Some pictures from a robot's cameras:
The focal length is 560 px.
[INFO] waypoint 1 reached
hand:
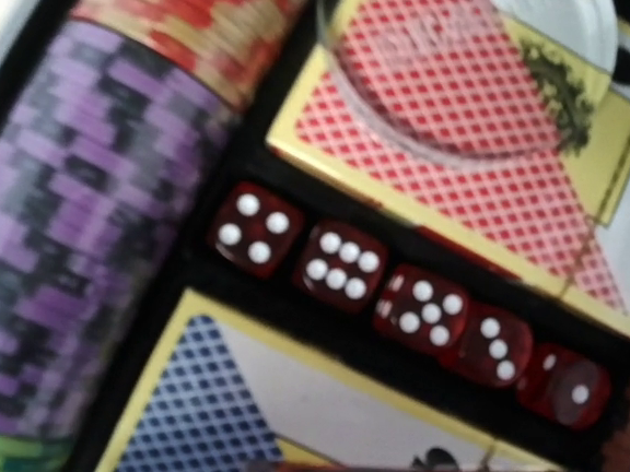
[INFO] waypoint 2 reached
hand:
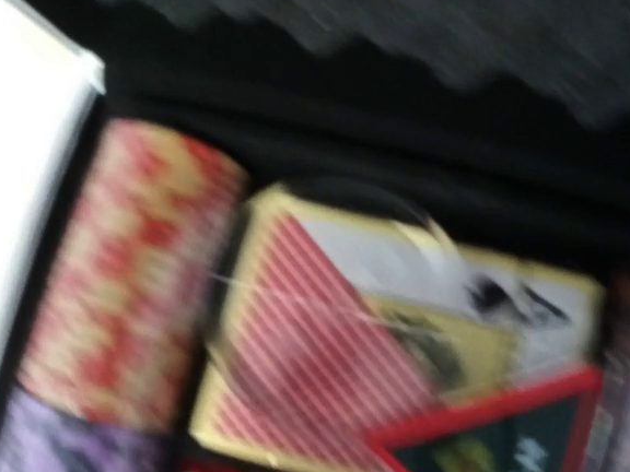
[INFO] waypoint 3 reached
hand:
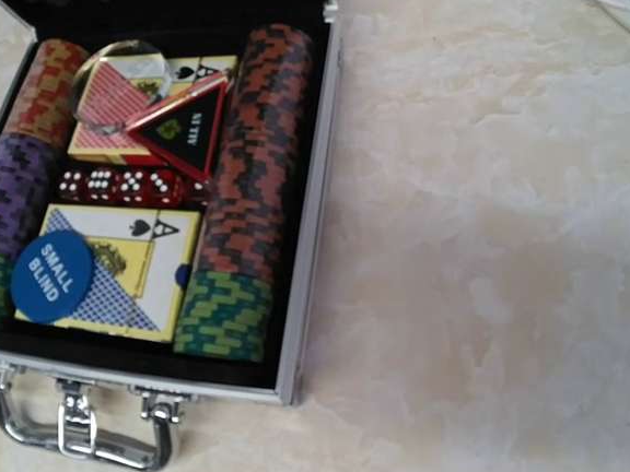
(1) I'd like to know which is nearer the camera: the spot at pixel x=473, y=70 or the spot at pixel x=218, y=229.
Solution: the spot at pixel x=218, y=229
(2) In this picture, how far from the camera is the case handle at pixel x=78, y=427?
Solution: roughly 24.3 centimeters
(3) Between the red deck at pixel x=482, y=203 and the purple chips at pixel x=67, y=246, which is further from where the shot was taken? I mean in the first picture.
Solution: the red deck
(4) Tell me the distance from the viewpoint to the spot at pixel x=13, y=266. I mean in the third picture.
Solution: roughly 27.0 centimeters
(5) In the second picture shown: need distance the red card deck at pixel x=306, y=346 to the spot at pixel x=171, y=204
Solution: roughly 4.6 centimeters
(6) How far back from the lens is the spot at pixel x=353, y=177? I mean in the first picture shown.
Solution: roughly 10.8 centimeters
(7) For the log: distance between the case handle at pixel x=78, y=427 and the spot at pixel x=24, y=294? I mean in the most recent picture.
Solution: roughly 7.3 centimeters
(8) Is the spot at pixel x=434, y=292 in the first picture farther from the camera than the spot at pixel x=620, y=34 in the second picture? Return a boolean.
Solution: true
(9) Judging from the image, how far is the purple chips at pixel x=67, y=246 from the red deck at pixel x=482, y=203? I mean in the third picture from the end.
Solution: roughly 7.8 centimeters
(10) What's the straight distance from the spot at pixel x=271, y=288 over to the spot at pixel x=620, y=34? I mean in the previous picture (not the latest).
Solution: roughly 9.2 centimeters
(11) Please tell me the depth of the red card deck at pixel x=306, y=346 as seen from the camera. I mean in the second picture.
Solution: roughly 13.1 centimeters
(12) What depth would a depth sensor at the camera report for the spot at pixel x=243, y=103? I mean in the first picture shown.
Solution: roughly 10.4 centimeters
